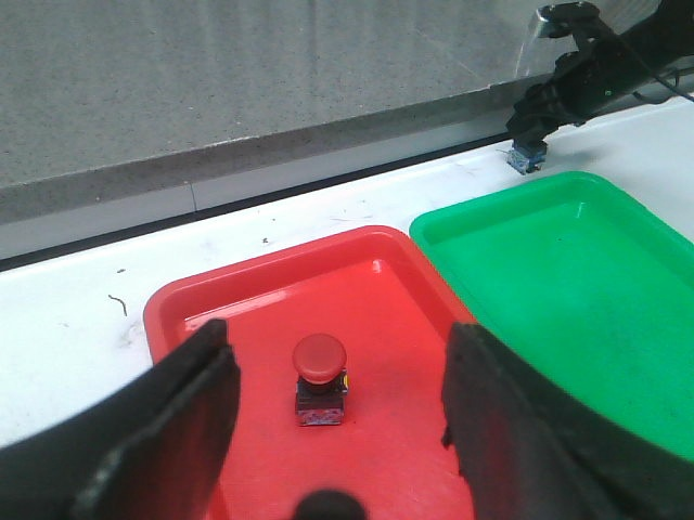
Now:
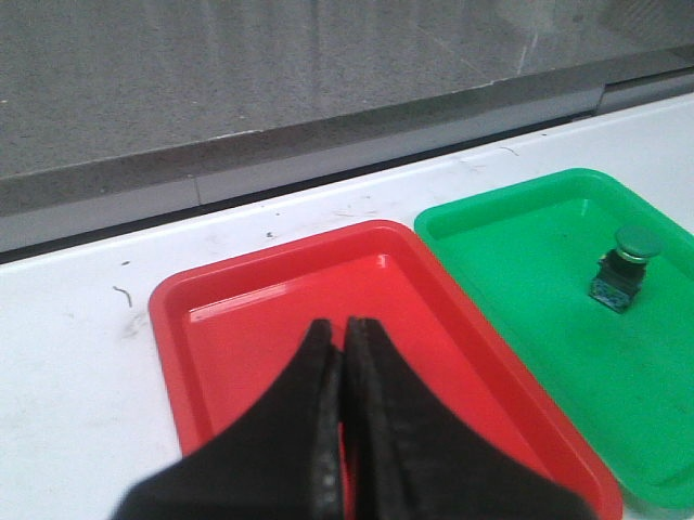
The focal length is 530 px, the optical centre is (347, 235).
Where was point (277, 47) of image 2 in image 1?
[273, 50]
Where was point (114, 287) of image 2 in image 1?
[109, 296]
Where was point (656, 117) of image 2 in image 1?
[654, 118]
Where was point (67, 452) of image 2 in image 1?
hidden
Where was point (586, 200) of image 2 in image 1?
[581, 203]
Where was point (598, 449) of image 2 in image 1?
hidden
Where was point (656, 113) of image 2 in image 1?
[654, 114]
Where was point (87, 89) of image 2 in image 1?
[83, 95]
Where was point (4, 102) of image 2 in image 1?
[1, 109]
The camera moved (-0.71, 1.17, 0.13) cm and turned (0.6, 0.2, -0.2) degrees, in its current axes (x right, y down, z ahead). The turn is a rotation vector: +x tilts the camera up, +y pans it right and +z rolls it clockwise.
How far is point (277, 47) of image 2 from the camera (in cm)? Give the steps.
Same point in image 1: (273, 50)
Lens distortion: small
With the camera's turn undone = (273, 50) rotated by (-0.6, -0.2, 0.2) degrees = (272, 56)
Parallax in y = 56 − 47 = 9 px, too small to triangulate
Depth ≈ 71.0 cm
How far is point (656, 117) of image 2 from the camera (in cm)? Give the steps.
Same point in image 1: (654, 118)
Lens distortion: small
With the camera's turn undone = (654, 118) rotated by (-0.6, -0.2, 0.2) degrees = (651, 125)
Parallax in y = 125 − 117 = 8 px, too small to triangulate
Depth ≈ 78.7 cm
